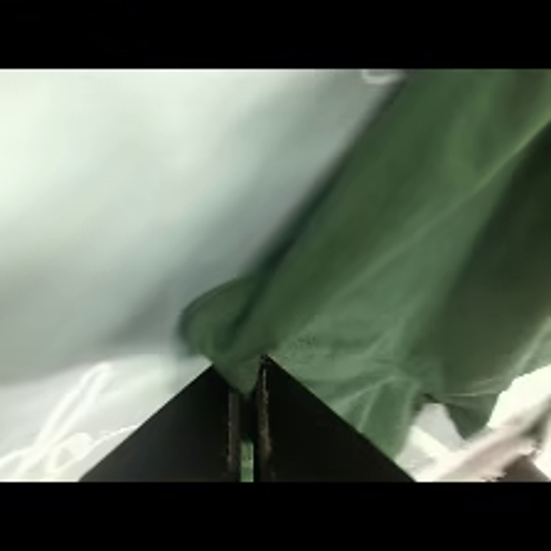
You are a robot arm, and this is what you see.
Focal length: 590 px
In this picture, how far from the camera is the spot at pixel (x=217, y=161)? Roughly 13.2 cm from the viewpoint.
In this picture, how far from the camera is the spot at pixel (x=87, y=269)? Roughly 12.8 cm from the viewpoint.
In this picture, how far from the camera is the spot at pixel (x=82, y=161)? Roughly 11.1 cm from the viewpoint.
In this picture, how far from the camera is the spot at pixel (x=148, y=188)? Roughly 12.5 cm from the viewpoint.
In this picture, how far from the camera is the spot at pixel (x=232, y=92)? Roughly 12.3 cm from the viewpoint.
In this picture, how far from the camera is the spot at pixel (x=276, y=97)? Roughly 13.1 cm from the viewpoint.
